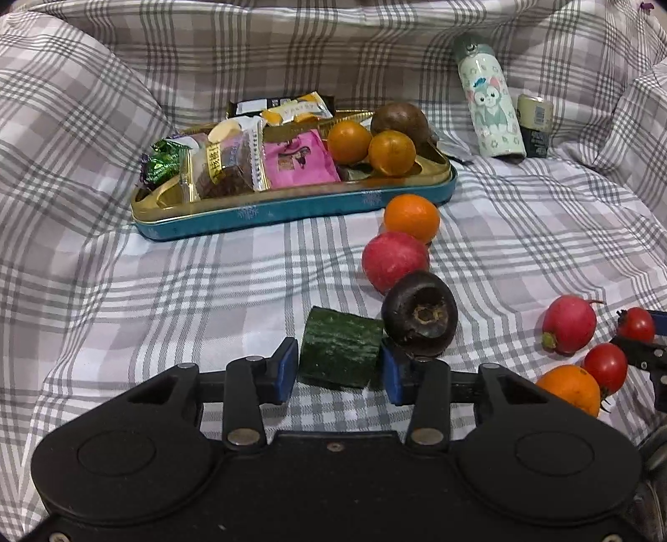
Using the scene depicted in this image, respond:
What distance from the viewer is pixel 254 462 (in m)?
0.052

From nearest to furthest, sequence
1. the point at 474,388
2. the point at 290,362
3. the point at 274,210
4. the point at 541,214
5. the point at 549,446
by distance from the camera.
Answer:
the point at 549,446 → the point at 474,388 → the point at 290,362 → the point at 274,210 → the point at 541,214

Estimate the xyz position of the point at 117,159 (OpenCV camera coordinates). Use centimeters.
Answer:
(-23.3, -12.0, 26.0)

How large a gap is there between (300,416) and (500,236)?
20.8 cm

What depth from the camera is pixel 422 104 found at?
1.292 feet

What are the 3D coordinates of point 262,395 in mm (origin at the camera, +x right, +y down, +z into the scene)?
(-24, 42, 97)

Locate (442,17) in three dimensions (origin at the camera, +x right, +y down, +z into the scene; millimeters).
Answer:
(134, -314, 271)

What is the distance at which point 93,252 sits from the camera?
21.5cm

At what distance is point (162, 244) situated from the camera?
234mm

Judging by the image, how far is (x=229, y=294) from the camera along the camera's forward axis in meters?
0.196

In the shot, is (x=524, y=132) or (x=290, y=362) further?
(x=524, y=132)

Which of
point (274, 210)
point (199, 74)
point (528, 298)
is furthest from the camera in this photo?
point (199, 74)

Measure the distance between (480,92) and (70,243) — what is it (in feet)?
1.579

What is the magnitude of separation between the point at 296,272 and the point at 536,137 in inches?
15.07

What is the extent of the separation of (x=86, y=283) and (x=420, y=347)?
259 mm

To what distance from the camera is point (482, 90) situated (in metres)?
0.318

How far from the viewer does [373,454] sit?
5.6 cm

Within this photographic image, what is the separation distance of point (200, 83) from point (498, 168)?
391 millimetres

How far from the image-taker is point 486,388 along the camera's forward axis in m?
0.078

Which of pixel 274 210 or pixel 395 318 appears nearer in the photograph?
pixel 395 318

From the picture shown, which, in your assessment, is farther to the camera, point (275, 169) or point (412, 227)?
point (275, 169)

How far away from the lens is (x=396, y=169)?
231 mm

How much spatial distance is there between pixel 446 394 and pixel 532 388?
27mm
